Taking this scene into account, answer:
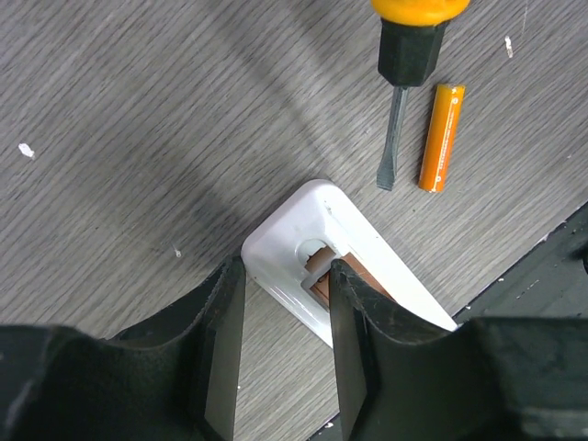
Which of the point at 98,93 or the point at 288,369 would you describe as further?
the point at 288,369

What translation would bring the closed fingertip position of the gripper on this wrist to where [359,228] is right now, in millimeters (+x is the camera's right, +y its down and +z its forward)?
(30, -16, 1)

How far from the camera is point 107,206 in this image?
13.3 centimetres

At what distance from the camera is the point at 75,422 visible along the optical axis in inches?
1.44

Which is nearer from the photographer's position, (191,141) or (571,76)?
(191,141)

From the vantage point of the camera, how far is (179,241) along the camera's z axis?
0.144 meters

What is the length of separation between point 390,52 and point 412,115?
2.91 inches

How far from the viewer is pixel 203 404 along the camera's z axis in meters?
0.073

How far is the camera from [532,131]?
16.3 centimetres

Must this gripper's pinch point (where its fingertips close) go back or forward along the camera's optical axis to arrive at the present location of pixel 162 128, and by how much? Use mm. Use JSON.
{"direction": "back", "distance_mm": 21}

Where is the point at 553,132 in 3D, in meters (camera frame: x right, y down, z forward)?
(0.120, -0.042, 0.166)

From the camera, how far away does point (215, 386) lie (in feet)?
0.277

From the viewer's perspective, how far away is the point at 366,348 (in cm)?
7.3

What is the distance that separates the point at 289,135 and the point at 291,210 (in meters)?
0.029

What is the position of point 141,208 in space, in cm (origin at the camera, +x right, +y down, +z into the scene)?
(-5.8, -0.5, 13.6)

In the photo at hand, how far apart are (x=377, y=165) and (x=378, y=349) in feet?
0.333

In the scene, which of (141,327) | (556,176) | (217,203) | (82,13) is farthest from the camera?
(556,176)

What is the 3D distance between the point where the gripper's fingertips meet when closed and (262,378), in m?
0.067

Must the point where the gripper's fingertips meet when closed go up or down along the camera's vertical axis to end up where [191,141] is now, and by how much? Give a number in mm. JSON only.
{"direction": "up", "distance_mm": 48}

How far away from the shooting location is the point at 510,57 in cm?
14.8

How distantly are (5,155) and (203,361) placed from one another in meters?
0.105

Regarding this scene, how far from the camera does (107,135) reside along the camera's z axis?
125 millimetres

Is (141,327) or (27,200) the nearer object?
(141,327)

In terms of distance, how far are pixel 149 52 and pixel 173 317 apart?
3.48 inches

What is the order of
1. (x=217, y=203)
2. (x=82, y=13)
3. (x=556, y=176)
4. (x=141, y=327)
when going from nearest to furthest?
(x=141, y=327), (x=82, y=13), (x=217, y=203), (x=556, y=176)

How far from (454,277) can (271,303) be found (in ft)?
0.309

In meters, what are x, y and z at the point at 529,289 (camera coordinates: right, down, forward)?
(0.130, 0.037, 0.197)
